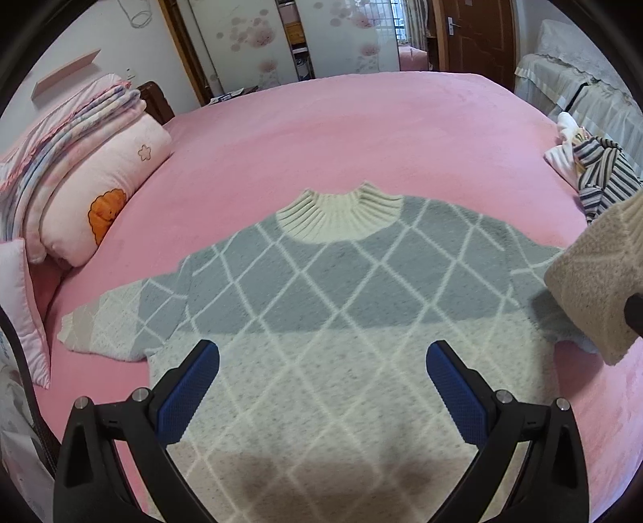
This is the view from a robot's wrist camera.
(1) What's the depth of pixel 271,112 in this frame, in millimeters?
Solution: 746
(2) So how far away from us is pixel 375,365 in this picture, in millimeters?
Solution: 206
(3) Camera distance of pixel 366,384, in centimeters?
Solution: 19.9
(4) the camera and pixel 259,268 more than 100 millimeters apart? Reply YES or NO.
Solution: YES
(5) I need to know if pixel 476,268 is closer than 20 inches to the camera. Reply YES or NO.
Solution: YES
